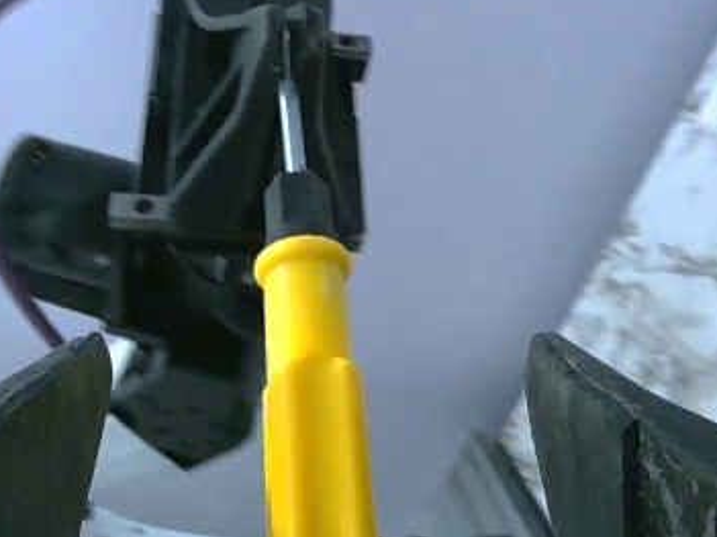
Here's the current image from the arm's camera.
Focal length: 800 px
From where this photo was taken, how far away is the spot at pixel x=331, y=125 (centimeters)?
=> Its depth is about 25.9 cm.
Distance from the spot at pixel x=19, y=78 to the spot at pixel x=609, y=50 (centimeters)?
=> 53.4 cm
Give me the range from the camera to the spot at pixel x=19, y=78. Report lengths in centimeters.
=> That's 69.2 cm.
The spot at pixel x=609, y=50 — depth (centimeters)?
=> About 73.8 cm from the camera.
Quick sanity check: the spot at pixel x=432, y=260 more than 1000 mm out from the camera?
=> no
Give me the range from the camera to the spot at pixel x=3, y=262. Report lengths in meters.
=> Close to 0.333 m.
